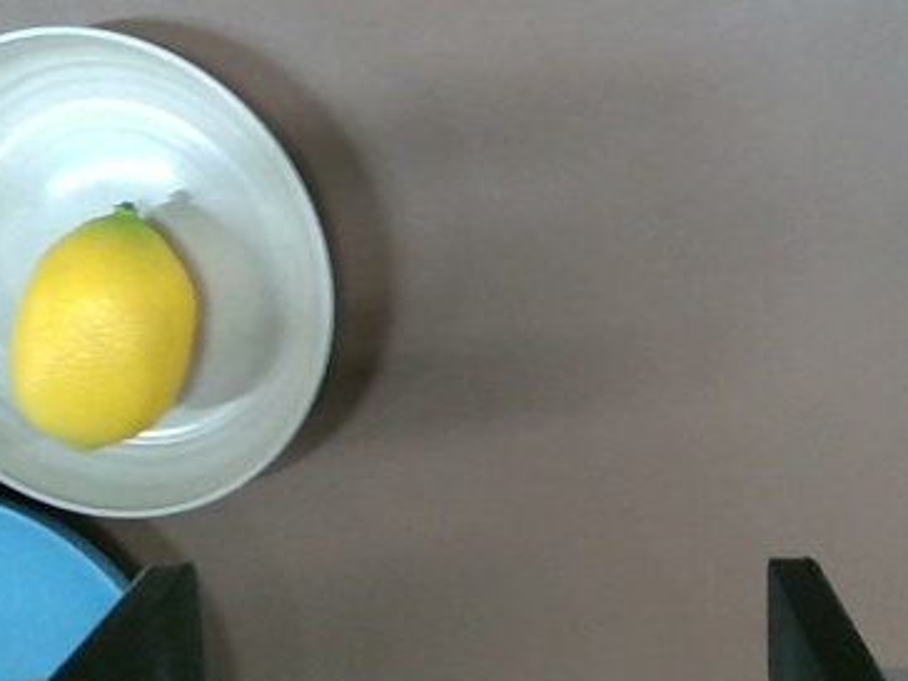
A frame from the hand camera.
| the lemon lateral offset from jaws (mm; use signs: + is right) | -145 |
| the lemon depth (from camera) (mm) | 340 |
